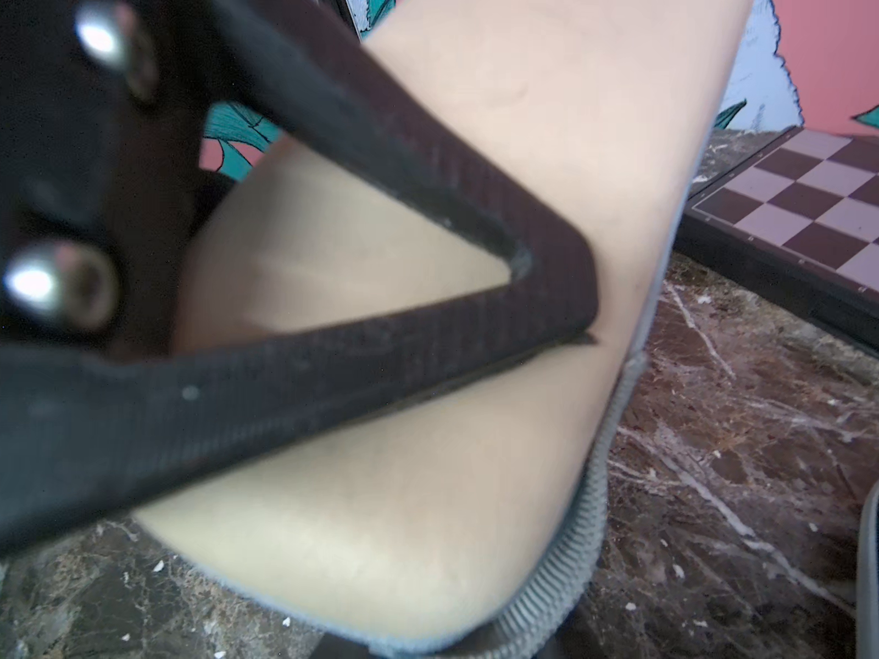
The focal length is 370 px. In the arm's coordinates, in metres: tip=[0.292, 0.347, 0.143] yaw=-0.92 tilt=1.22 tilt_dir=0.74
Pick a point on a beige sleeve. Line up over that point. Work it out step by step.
Beige sleeve: pixel (390, 527)
Spot straight below the gripper: (518, 627)
Error right in the picture ≈ 0.005 m, ignoring height (the point only appears left of the landing spot because of the viewpoint)
Error up in the picture ≈ -0.013 m, ignoring height (the point only appears above the landing spot because of the viewpoint)
Picture right, in the arm's axes = (cos(yaw), sin(yaw)) = (cos(-0.92), sin(-0.92)) = (0.606, -0.796)
Picture up, in the arm's axes = (-sin(yaw), cos(yaw)) = (0.796, 0.606)
Move = error right * picture right + error up * picture up = 0.005 * (0.606, -0.796) + (-0.013) * (0.796, 0.606) = (-0.007, -0.012) m
New position = tip + move = (0.292, 0.347) + (-0.007, -0.012) = (0.285, 0.335) m
Distance to move = sqrt((-0.007)^2 + (-0.012)^2) = 0.014 m
Lined up before moving (within 0.02 m)? 0.014 < 0.02, so yes
